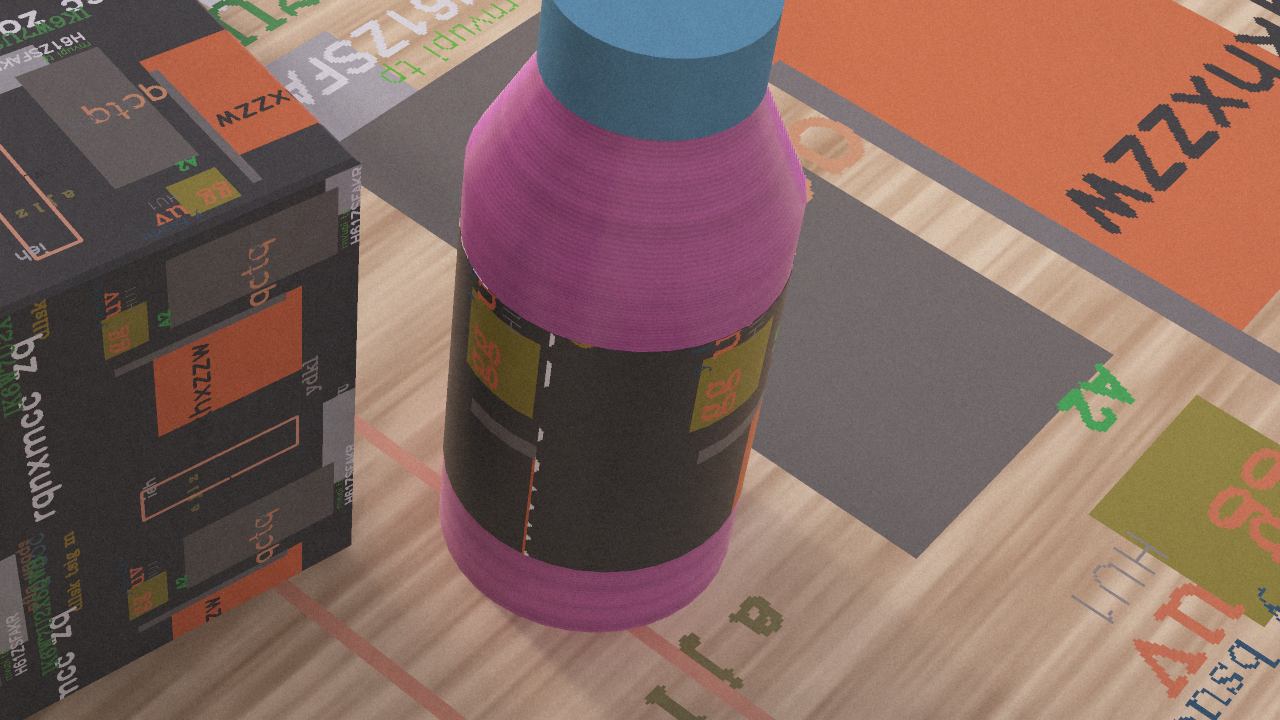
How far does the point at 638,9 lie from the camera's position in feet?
0.870

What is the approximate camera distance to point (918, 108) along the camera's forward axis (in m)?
0.424

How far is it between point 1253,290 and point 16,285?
0.769 ft

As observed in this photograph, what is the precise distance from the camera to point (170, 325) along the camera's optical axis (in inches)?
10.76

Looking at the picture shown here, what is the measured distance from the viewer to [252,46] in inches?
16.31

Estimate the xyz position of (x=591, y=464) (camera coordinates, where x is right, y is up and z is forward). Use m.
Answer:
(-0.007, -0.014, 0.301)

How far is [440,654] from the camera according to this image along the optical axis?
0.324m

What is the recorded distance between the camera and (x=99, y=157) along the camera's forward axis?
0.272 meters

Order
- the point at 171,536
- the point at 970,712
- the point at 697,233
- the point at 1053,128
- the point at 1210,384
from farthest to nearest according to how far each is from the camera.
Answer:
the point at 1053,128
the point at 1210,384
the point at 970,712
the point at 171,536
the point at 697,233

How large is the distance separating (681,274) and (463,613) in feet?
0.258

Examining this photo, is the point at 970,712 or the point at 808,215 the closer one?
the point at 970,712

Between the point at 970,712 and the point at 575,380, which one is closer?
the point at 575,380

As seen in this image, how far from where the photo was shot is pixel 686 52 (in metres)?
0.261

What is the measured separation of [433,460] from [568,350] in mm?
70

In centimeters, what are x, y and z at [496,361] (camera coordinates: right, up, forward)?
(-2.0, 0.0, 29.6)

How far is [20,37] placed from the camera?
286 millimetres

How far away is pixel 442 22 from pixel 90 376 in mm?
173
